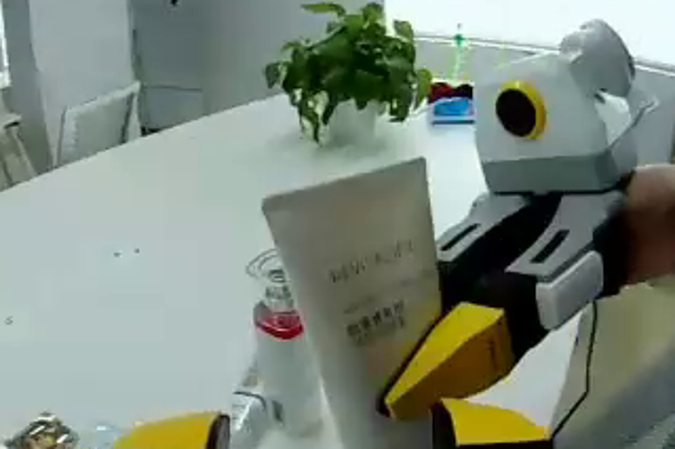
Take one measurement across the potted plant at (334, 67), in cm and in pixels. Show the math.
Real span ≈ 36.4 cm
Edge pixels: (269, 82), (415, 49)
Apparent span = sqrt((415 - 269)^2 + (82 - 49)^2) = 150 px
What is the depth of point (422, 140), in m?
1.073
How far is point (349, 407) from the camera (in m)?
0.140
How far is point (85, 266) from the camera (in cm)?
61.1
